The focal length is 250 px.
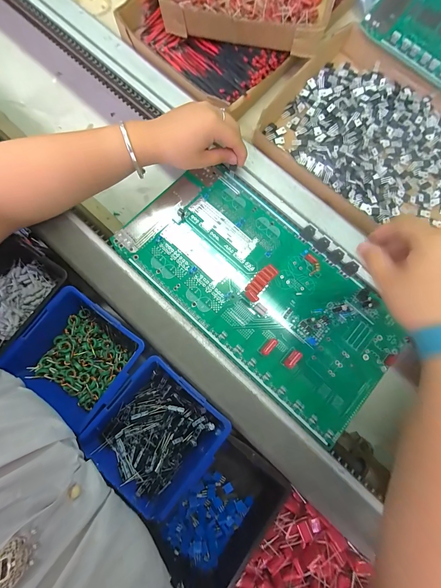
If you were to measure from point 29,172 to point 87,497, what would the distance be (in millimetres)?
299

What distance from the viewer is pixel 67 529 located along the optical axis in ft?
0.594

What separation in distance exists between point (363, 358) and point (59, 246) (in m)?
0.391

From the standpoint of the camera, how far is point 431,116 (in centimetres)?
34.6

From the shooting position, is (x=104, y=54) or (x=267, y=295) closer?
(x=267, y=295)

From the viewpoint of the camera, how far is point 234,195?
1.114 feet

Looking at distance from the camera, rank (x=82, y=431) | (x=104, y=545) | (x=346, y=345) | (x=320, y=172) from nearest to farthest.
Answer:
1. (x=104, y=545)
2. (x=82, y=431)
3. (x=346, y=345)
4. (x=320, y=172)

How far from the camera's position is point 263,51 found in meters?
0.347

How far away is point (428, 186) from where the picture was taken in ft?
1.119

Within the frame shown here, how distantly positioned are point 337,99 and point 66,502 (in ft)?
1.783

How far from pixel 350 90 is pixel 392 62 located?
6.8cm

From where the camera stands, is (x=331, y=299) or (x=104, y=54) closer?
(x=331, y=299)

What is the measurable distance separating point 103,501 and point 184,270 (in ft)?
0.781

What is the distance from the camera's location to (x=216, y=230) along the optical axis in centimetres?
32.6

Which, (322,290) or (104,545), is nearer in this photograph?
(104,545)

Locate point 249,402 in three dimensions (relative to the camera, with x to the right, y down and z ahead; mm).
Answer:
(32, 120, 274)

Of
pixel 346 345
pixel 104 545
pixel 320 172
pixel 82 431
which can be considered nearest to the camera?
pixel 104 545

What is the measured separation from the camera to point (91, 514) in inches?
7.84

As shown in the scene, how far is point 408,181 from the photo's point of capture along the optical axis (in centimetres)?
34.2

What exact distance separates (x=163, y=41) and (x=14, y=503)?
56.0 cm

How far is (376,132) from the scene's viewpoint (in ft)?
1.120

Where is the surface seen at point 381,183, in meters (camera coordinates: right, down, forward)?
(0.212, -0.145, 0.326)

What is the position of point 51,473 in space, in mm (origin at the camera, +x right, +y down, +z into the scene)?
(-136, 144, 200)
